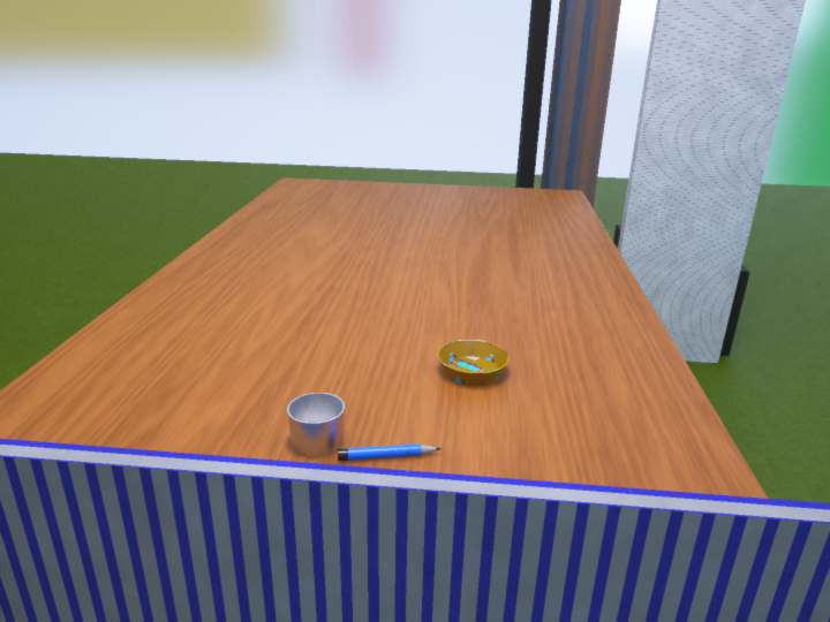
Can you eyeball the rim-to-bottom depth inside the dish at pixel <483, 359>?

2.4 centimeters.

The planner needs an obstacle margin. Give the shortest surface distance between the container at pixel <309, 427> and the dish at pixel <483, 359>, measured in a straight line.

19.5 centimeters.

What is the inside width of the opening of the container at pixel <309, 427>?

6.7 centimeters.

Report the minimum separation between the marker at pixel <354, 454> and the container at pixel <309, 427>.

0.7 centimeters.

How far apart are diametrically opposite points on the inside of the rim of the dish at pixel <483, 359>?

10.5 centimeters.

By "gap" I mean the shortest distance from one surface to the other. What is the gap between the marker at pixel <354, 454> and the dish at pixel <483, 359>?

16.1 centimeters.

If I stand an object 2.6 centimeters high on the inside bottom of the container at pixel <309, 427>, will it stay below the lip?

Yes.

